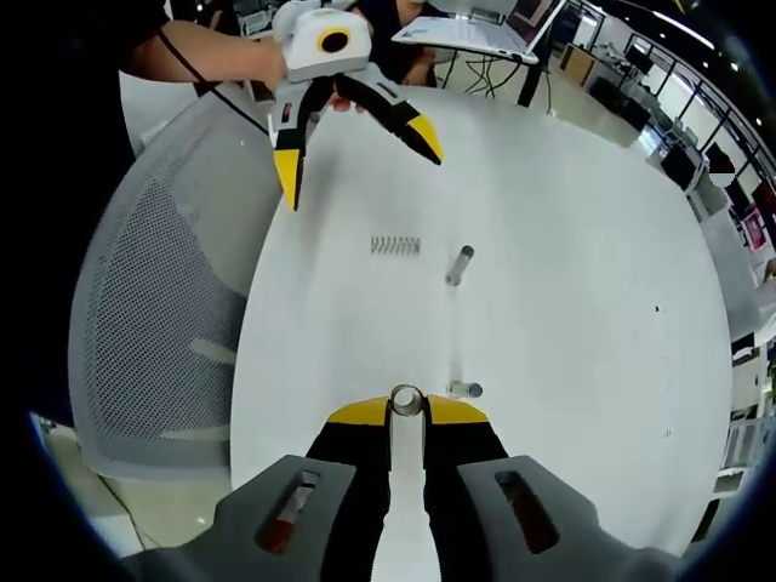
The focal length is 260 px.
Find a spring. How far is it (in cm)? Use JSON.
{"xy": [383, 245], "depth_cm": 27.2}
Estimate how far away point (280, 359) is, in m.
0.22
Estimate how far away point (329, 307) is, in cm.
24.3
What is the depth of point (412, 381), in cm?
21.9
